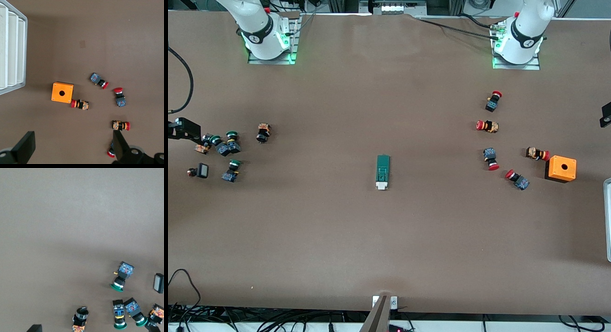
end effector tip to the green buttons at (119, 314) distance:
349 millimeters
